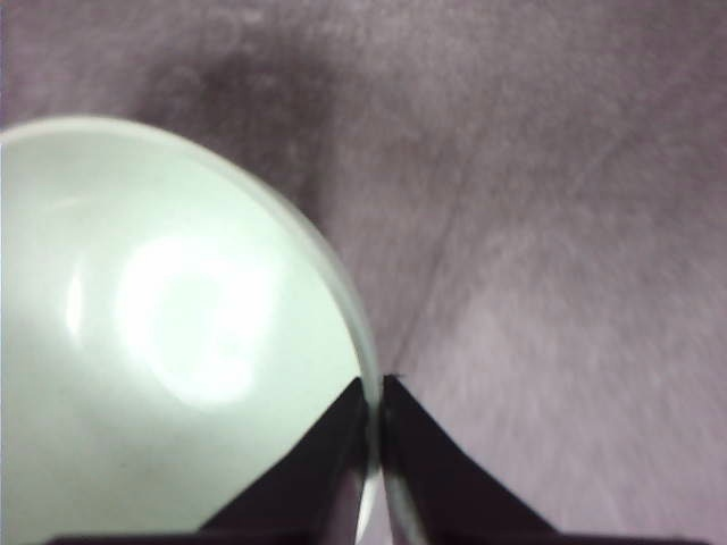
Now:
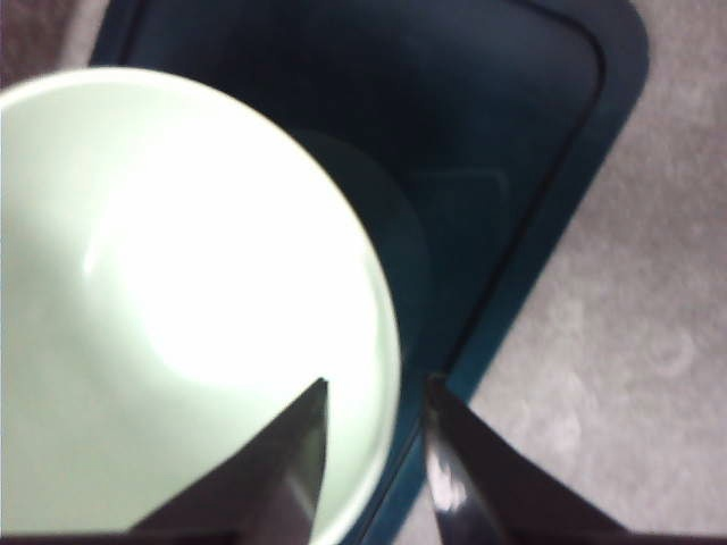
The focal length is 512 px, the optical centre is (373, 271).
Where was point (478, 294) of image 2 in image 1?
out of view
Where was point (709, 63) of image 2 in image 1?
out of view
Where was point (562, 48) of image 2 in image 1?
out of view
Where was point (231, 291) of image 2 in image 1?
out of view
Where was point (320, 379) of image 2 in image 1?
on the gripper
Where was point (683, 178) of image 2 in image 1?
out of view
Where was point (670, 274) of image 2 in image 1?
[85, 59]
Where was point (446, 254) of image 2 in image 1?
out of view
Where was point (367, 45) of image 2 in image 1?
out of view
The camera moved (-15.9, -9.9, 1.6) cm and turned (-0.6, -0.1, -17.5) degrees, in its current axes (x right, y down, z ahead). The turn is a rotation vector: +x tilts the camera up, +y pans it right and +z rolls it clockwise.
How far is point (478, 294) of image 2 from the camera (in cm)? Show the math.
In image 1: out of view, so can't triangulate
Estimated depth ≈ 16.1 cm
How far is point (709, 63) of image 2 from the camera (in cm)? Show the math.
In image 1: out of view, so can't triangulate
Estimated depth ≈ 14.5 cm
